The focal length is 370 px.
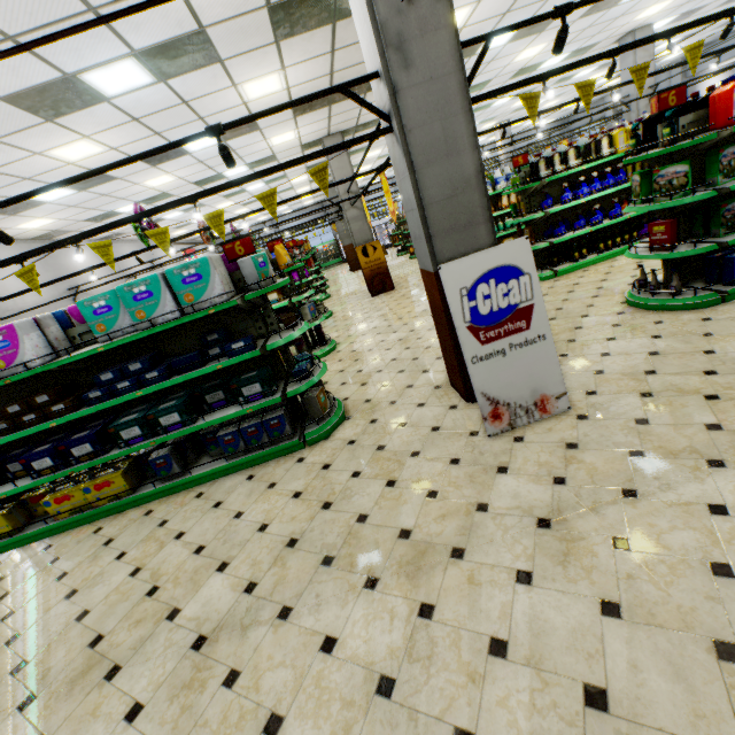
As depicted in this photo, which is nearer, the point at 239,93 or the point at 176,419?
the point at 176,419

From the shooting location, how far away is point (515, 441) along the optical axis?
3.39 m

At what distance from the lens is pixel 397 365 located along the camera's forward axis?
601 cm

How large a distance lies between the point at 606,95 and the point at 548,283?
27.1 m

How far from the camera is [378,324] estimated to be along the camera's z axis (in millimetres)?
8836

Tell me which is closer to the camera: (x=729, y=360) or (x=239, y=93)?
(x=729, y=360)

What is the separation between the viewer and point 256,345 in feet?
13.8

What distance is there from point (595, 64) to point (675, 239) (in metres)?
14.9

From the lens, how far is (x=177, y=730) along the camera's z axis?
6.75 ft

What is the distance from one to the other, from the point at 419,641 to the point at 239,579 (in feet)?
5.14

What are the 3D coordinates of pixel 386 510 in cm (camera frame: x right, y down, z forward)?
(16, 121, 311)

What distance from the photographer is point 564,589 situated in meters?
2.09

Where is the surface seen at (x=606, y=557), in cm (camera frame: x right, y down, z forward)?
(142, 113, 218)

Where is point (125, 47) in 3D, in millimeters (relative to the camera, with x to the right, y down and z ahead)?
(-2932, -3879, 4457)

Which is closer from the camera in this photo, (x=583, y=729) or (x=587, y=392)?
(x=583, y=729)

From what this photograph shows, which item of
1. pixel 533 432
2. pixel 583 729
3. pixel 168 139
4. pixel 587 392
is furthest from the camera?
pixel 168 139

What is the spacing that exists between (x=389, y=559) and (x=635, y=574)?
148 cm

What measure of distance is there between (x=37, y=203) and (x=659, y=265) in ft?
43.1

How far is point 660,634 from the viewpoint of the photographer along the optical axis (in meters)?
1.77

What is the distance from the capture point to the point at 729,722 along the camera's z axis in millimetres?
1453

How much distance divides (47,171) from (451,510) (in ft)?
30.8

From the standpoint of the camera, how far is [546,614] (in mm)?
2006

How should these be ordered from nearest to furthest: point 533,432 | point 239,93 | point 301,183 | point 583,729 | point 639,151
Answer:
point 583,729, point 533,432, point 639,151, point 239,93, point 301,183
